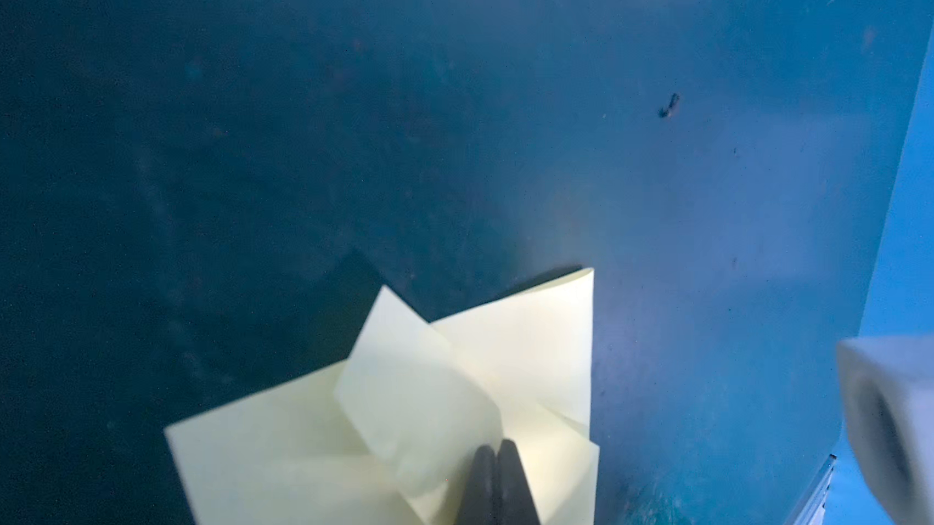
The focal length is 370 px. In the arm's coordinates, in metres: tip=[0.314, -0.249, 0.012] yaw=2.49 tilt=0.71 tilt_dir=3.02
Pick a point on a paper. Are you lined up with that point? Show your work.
Paper: at (283, 475)
Going straight down, the gripper lands at: (488, 439)
Gap right in the image ≈ -0.045 m
Gap up in the image ≈ 0.012 m (as if seen from straight overhead; perspective puts the point's pixel below the landing spot)
Image right, in the arm's axes = (cos(yaw), sin(yaw)) = (cos(2.49), sin(2.49)) = (-0.795, 0.606)
Image up, in the arm's axes = (-sin(yaw), cos(yaw)) = (-0.606, -0.795)
Move = gap right × image right + gap up × image up = -0.045 × (-0.795, 0.606) + 0.012 × (-0.606, -0.795) = (0.029, -0.037) m
New position = tip + move = (0.314, -0.249) + (0.029, -0.037) = (0.343, -0.286) m
Length of the move = √(0.029² + (-0.037)²) = 0.047 m
Lined up (within 0.02 m)? 0.047 ≥ 0.02, so no
